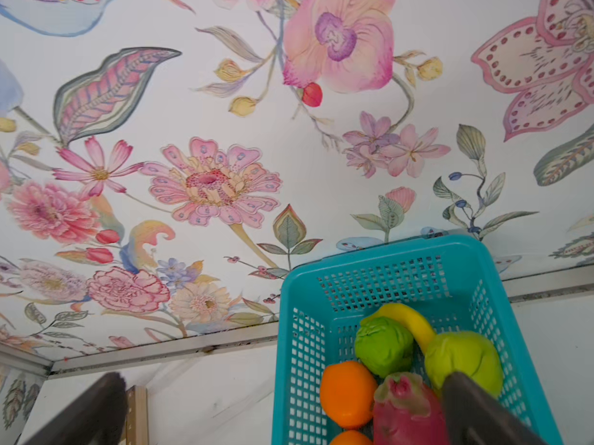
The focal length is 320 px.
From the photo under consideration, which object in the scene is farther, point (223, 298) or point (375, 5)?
point (223, 298)

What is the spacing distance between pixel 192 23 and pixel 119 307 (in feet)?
1.687

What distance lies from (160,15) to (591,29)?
12.04 inches

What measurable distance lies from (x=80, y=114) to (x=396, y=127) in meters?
0.292

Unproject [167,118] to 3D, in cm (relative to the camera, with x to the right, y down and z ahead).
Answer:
(-12.1, -9.1, 29.1)

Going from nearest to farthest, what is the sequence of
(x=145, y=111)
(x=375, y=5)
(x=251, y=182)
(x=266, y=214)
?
(x=375, y=5) → (x=145, y=111) → (x=251, y=182) → (x=266, y=214)

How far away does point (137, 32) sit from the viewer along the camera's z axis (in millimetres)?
233

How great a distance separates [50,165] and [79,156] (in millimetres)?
40

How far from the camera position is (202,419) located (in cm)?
53.1

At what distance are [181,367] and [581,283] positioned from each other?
0.624 metres

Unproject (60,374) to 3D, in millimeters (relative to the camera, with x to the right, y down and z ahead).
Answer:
(-560, 336, 750)

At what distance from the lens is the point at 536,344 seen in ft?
1.330

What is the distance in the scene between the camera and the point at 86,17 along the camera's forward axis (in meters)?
0.224

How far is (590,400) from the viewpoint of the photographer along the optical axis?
0.362 m

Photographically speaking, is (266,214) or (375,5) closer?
(375,5)

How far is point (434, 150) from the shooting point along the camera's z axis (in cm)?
31.8

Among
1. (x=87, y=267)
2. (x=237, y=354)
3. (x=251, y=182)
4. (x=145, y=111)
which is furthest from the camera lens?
(x=237, y=354)

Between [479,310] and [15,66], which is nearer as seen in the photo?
[15,66]

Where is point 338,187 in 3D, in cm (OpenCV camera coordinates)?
(4.5, -3.8, 36.0)

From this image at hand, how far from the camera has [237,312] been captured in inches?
23.05

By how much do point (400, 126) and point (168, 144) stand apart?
0.734 feet

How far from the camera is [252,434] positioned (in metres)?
0.486

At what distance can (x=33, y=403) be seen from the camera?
767mm
